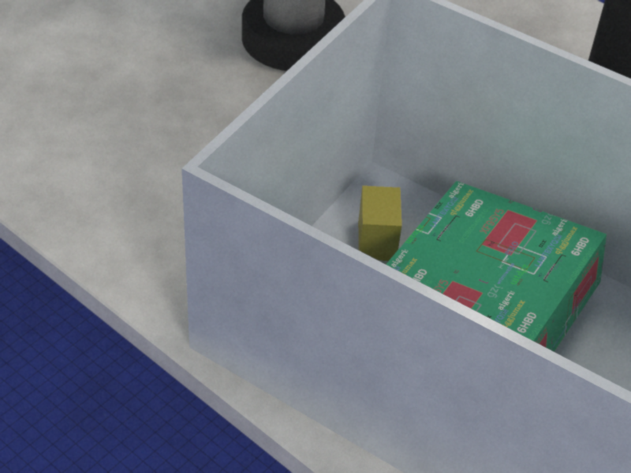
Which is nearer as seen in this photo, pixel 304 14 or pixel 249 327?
pixel 249 327

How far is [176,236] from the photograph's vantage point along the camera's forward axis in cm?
115.1

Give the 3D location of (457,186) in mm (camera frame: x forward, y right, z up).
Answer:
(1125, 131, 46)

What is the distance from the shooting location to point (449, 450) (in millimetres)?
931

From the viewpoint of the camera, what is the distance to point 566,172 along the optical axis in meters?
1.089

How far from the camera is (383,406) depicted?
3.101 feet

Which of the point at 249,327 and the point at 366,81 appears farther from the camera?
the point at 366,81

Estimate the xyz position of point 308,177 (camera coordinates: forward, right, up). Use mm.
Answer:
(1100, -7, 53)

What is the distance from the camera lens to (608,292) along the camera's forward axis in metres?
1.126

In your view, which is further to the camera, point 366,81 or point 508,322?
point 366,81

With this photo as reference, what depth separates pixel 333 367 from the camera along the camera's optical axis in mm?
952

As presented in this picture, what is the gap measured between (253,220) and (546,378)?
240mm

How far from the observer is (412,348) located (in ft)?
2.875

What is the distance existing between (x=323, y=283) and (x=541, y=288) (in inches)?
8.97

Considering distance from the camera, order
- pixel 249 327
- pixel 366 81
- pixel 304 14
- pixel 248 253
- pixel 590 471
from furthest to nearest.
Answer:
pixel 304 14, pixel 366 81, pixel 249 327, pixel 248 253, pixel 590 471

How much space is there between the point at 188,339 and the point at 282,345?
128 mm

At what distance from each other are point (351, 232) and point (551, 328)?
0.765ft

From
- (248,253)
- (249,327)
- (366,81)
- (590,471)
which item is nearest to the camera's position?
(590,471)

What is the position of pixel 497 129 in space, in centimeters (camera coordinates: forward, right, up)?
(110.4, 16.5, 9.7)

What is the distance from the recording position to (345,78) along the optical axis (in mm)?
1071

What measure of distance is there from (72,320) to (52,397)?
14.5cm

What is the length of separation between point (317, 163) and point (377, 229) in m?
0.081

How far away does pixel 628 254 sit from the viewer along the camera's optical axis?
110.8 centimetres
